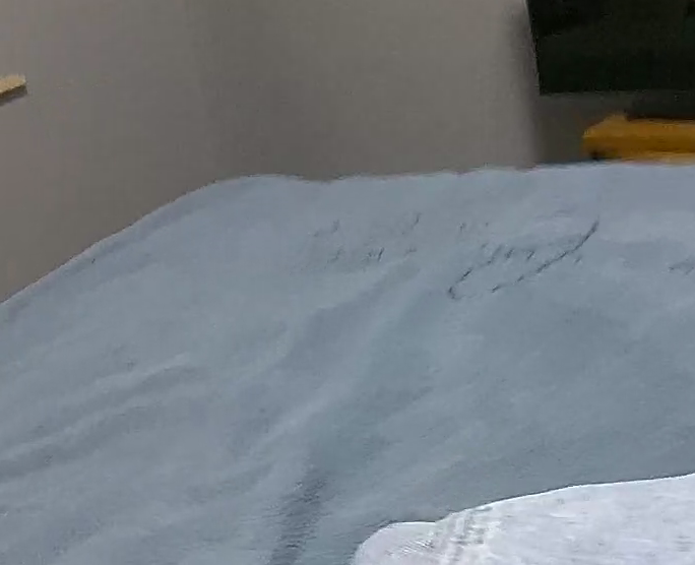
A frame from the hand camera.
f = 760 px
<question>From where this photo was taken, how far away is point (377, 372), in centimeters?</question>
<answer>Seen from the camera, point (377, 372) lies at a depth of 49.6 centimeters.</answer>
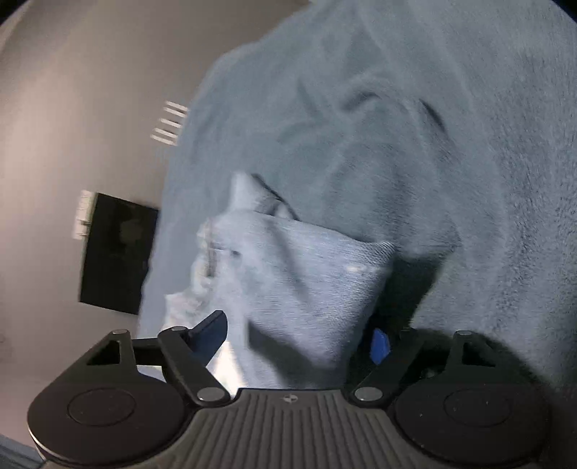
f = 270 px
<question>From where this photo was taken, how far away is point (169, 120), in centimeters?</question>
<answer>Seen from the camera, point (169, 120) lies at a depth of 157.2 centimeters.</answer>
